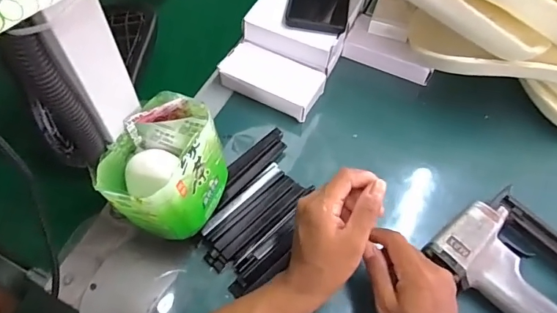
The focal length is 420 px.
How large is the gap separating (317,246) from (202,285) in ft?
0.465

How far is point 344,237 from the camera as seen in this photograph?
1.123 feet

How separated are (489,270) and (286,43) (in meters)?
0.349

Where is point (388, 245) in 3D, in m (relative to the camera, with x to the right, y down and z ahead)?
(0.098, 0.080, 0.376)

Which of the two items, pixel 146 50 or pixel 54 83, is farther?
pixel 146 50

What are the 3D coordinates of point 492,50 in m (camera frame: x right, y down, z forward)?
(0.233, -0.116, 0.456)

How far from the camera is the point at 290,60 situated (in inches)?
21.57

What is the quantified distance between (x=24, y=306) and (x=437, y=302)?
1.139 meters

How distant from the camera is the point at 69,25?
10.38 inches

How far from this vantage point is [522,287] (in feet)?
1.292

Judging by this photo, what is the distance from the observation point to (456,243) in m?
0.401

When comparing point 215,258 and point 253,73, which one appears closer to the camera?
point 215,258

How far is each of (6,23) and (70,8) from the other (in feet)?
0.185

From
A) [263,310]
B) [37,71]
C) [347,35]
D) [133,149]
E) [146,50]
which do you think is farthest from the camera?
[347,35]

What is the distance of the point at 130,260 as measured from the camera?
43.8cm

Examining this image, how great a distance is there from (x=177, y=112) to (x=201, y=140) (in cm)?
4.1

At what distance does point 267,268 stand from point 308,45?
0.924 ft

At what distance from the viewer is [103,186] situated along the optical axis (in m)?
0.366

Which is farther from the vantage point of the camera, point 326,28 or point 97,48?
point 326,28

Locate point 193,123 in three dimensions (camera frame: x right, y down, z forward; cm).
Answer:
(-7.4, -2.9, 36.1)

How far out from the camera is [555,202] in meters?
0.534

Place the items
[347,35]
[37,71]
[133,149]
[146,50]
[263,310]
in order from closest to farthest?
1. [37,71]
2. [263,310]
3. [133,149]
4. [146,50]
5. [347,35]

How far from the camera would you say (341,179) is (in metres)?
0.353
